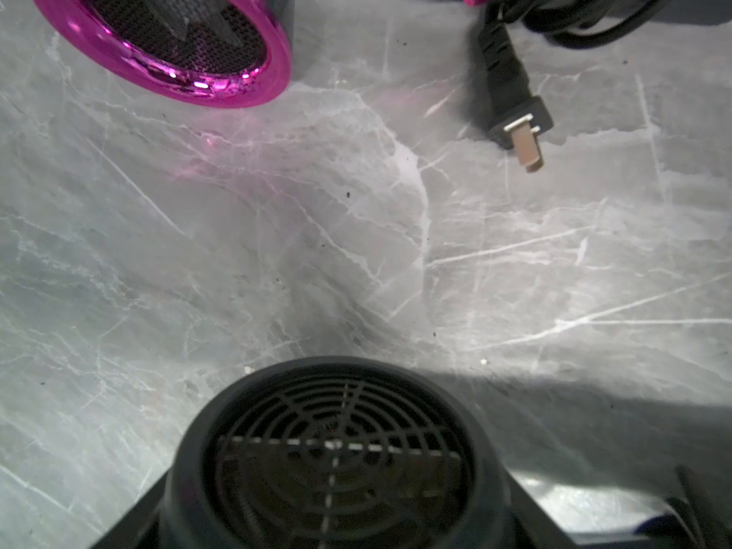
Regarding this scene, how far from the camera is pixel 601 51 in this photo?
0.137m

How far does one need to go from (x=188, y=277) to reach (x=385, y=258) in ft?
0.306

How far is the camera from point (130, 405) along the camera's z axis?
0.141 metres

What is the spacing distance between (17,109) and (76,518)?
19.4cm

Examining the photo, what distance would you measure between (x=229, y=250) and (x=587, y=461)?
0.595 ft

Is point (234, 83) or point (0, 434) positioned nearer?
point (234, 83)

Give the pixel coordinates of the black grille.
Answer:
[335, 456]

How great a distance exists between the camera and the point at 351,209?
13.8cm

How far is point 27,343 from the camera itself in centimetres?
14.0

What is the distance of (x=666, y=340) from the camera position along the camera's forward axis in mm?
140

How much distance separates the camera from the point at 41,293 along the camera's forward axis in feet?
0.458

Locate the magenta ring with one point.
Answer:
(202,91)

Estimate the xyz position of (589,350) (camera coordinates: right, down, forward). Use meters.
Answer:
(0.095, 0.031, 0.140)

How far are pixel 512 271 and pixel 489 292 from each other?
0.50 inches

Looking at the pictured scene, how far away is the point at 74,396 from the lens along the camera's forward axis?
0.462ft

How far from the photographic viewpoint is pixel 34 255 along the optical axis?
139 mm

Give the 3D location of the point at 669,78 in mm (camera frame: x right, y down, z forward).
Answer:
(124, -76, 138)
